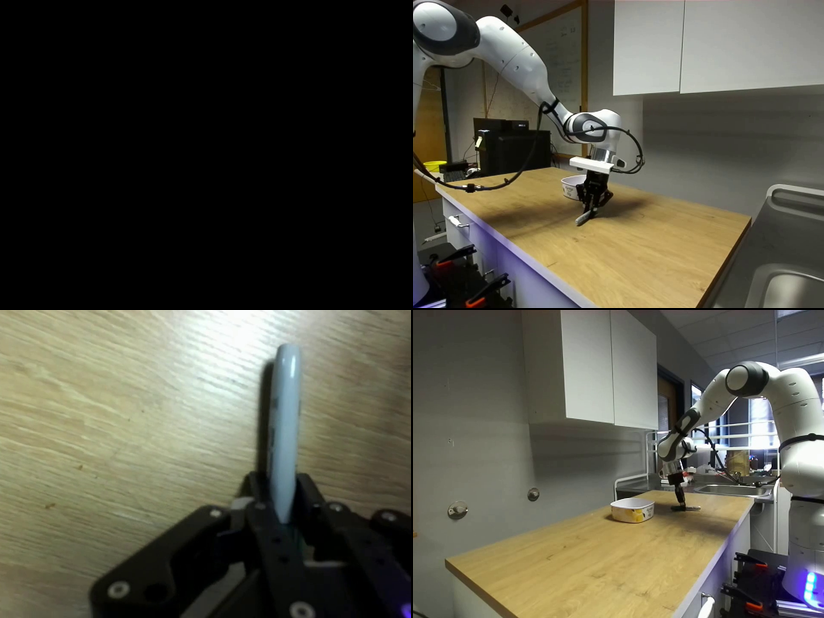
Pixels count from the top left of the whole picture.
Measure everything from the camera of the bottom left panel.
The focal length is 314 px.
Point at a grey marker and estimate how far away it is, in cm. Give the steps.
Location: (286, 408)
Edges: (268, 433), (297, 434)
Apparent size = √((297 − 268)² + (434 − 433)²) = 29 px
Actual size ≈ 1.4 cm
Distance from the camera = focal length × actual size ÷ apparent size = 314 × 1.4 ÷ 29 = 15.2 cm
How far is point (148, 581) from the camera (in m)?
0.09
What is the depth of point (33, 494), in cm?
16.5
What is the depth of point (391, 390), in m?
0.18
